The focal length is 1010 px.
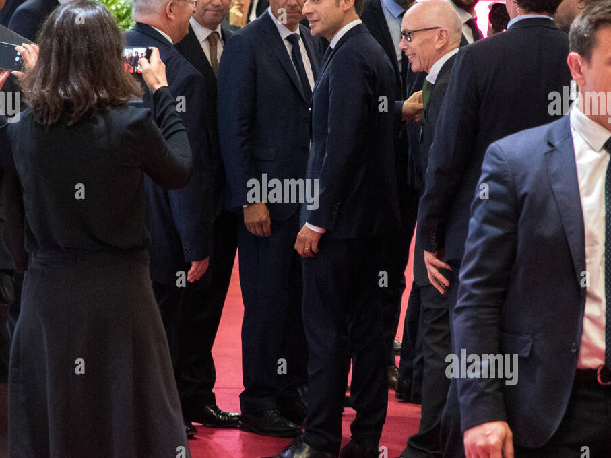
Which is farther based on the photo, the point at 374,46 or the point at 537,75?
the point at 374,46

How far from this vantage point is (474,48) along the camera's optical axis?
2.97 m

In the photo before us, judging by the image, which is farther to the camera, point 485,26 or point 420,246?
point 485,26

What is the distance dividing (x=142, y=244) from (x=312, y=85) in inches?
71.7

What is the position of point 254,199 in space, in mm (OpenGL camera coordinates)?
(-200, 114, -3937)

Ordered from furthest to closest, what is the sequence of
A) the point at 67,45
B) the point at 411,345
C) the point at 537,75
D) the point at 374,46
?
the point at 411,345, the point at 374,46, the point at 537,75, the point at 67,45

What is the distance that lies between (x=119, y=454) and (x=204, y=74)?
200cm

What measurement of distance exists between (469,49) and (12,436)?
1668mm

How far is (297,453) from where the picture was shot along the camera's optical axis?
356 centimetres

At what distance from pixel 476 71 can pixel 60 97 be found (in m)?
1.24

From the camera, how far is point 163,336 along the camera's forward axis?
251 centimetres

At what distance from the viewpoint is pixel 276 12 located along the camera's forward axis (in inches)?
161

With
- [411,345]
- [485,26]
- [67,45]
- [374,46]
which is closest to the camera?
[67,45]

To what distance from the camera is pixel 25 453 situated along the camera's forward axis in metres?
2.45

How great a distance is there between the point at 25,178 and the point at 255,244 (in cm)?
172

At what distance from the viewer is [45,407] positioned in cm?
245

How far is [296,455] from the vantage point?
356 cm

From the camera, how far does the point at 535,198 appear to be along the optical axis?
200 cm

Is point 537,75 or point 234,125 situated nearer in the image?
point 537,75

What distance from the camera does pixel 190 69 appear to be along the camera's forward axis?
12.5 feet

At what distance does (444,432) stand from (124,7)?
2597 millimetres

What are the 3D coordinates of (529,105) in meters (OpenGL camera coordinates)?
(0.65, 0.36, -2.96)

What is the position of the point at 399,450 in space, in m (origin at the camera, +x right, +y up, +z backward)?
(0.35, -0.83, -3.82)
